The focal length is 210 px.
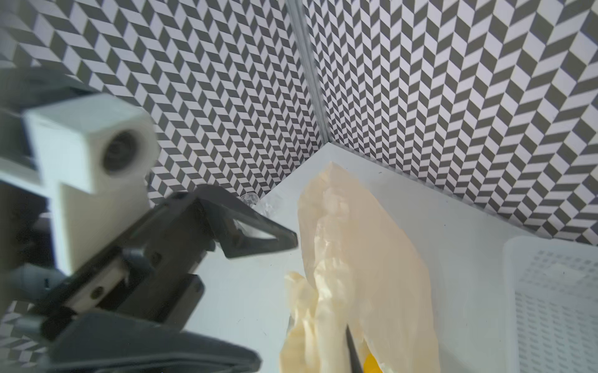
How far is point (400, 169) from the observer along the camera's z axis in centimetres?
61.7

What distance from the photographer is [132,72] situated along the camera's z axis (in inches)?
16.40

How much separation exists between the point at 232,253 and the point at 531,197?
536mm

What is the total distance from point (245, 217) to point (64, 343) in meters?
0.09

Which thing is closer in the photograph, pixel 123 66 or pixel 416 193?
pixel 123 66

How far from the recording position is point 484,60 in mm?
334

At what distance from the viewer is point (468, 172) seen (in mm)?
464

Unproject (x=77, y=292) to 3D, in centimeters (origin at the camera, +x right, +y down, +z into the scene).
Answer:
(-10.1, 4.1, 9.2)

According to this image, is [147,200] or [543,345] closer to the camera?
[147,200]

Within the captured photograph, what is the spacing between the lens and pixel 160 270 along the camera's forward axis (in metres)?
0.12

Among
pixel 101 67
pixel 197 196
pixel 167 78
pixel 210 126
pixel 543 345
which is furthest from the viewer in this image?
pixel 210 126

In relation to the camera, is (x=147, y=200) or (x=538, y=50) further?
(x=538, y=50)

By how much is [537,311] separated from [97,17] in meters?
0.89

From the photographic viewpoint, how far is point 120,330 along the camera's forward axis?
0.08 meters

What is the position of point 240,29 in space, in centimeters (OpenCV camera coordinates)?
(-16.0, -36.5, 50.2)

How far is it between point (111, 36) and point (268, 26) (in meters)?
0.33

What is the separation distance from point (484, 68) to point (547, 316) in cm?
40.4

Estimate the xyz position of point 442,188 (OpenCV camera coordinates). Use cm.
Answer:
(34.9, -0.8, 53.8)

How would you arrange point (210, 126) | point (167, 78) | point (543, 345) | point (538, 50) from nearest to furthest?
1. point (538, 50)
2. point (543, 345)
3. point (167, 78)
4. point (210, 126)

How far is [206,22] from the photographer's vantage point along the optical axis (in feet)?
1.50

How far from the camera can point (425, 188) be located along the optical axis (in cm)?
57.3

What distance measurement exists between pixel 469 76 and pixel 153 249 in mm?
491

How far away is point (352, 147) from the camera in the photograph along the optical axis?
0.73m
